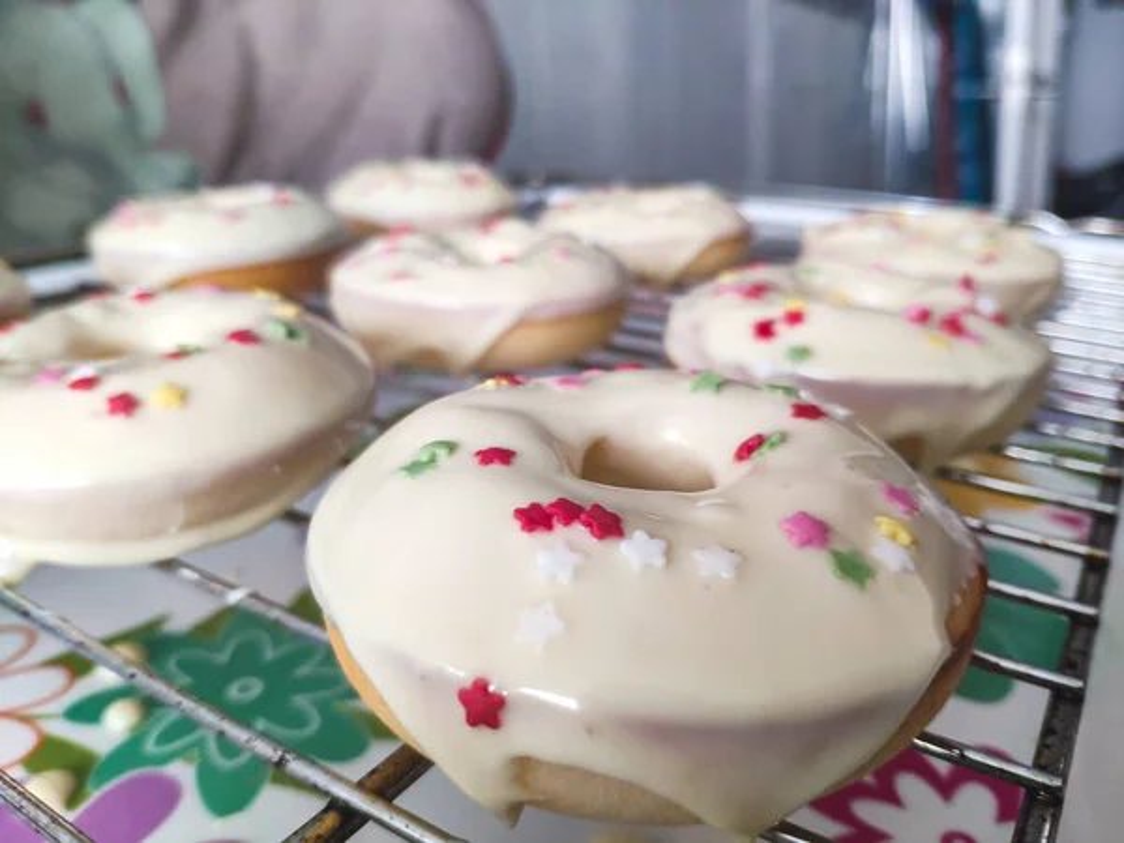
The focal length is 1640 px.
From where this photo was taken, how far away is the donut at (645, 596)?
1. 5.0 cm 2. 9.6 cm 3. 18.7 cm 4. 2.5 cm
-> 3. 18.7 cm
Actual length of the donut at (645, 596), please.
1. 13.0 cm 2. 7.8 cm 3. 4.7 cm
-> 2. 7.8 cm
